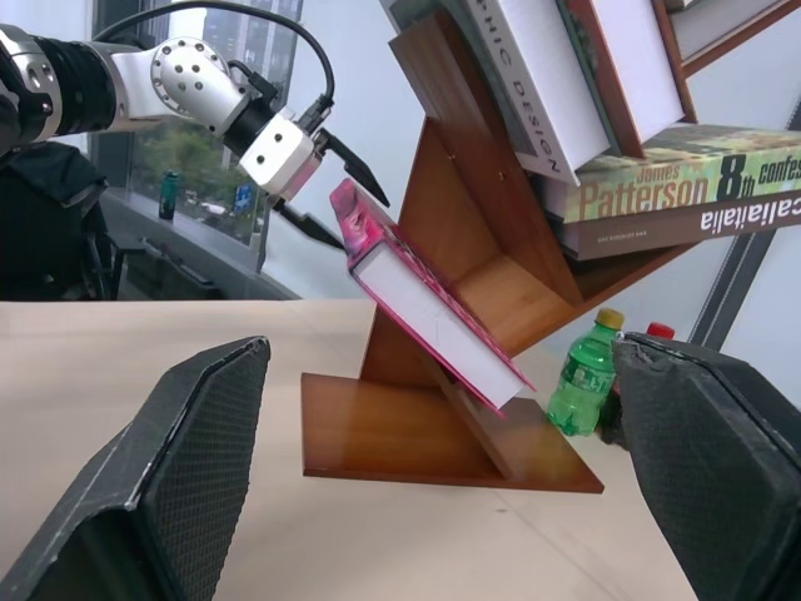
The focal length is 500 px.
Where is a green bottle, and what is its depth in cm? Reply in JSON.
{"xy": [586, 390], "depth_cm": 54.8}
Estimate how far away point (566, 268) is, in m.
0.395
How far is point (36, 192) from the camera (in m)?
0.956
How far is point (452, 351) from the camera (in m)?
0.366
